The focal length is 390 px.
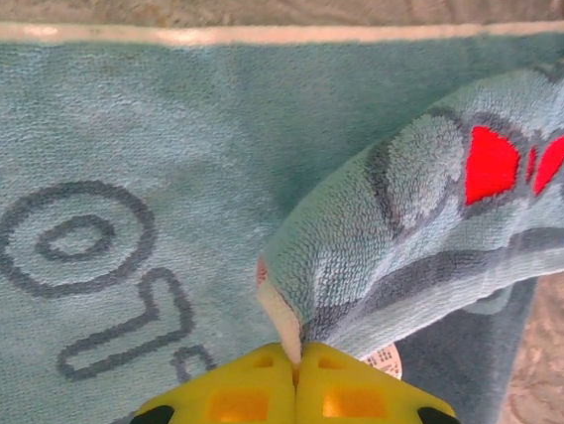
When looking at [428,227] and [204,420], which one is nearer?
[204,420]

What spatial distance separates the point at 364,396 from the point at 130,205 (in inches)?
3.95

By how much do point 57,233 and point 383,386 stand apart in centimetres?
11.3

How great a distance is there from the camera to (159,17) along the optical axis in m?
0.128

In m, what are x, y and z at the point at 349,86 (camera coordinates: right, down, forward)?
(0.027, -0.049, 0.155)

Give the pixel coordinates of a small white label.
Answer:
[384, 357]

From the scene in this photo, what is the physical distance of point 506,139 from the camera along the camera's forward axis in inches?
6.01

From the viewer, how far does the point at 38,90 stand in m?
0.121

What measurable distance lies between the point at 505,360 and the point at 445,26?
173mm

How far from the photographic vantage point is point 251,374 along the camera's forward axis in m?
0.074

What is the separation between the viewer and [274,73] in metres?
0.144

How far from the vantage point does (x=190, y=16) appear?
0.132m

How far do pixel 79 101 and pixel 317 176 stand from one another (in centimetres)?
8.7

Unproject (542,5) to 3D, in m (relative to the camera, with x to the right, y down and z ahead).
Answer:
(0.122, -0.097, 0.181)

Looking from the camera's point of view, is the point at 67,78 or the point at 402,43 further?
the point at 402,43

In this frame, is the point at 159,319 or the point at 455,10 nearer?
the point at 159,319

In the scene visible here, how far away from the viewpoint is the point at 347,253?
0.108m

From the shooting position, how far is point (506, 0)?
17.3cm
